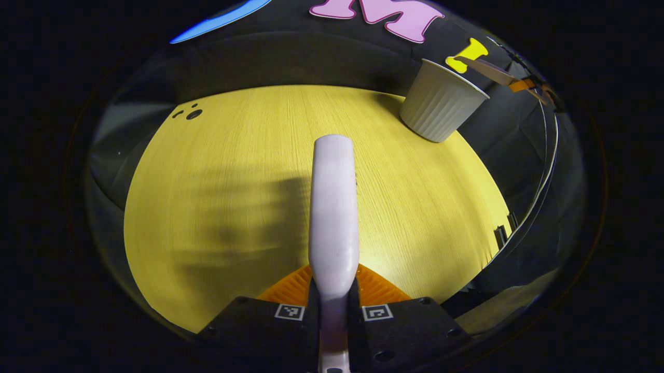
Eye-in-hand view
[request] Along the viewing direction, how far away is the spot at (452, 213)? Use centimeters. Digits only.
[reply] 28.1
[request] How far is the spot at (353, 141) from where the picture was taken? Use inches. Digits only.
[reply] 12.7
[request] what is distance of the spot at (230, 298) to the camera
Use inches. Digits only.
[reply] 5.8
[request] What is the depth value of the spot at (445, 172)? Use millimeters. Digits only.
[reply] 339
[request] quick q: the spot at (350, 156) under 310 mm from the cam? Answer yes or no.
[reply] Yes
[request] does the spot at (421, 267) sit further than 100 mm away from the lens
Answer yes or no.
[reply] Yes
